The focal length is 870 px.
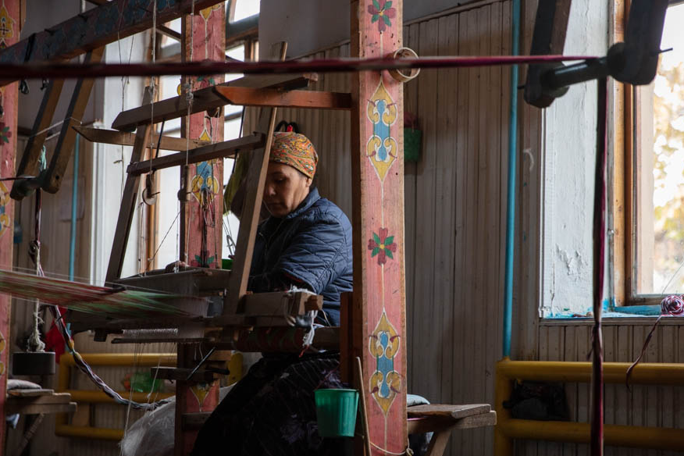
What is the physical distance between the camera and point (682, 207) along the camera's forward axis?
3.63 meters

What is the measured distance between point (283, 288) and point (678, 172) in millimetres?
1781

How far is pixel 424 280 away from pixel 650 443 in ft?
4.33

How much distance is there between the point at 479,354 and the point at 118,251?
1.64 m

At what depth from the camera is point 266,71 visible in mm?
1209

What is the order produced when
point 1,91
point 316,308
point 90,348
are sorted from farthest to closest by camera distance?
point 90,348 > point 1,91 > point 316,308

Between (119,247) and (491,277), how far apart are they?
1623 mm

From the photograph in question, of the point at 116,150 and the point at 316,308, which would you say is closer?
the point at 316,308

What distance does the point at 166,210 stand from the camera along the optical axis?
647 centimetres

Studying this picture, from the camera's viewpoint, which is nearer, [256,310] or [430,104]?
[256,310]

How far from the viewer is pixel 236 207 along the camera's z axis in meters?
4.20

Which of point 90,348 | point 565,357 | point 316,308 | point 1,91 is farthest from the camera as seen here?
point 90,348

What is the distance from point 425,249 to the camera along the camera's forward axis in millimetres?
4187

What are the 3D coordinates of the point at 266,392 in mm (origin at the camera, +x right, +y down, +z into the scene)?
(-275, 599, 3187)

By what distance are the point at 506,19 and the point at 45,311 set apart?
4.74 metres

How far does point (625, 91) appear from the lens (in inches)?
149

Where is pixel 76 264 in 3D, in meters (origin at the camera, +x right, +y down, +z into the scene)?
(-2.01, 0.28, 6.59)

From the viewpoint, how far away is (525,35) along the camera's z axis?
12.6ft

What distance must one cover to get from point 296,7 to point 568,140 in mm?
1954

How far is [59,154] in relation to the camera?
3998 mm

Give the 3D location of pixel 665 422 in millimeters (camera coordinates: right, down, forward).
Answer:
(1207, 727, 3283)

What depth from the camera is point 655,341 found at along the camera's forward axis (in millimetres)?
3331

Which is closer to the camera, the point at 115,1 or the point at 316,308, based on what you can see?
the point at 316,308
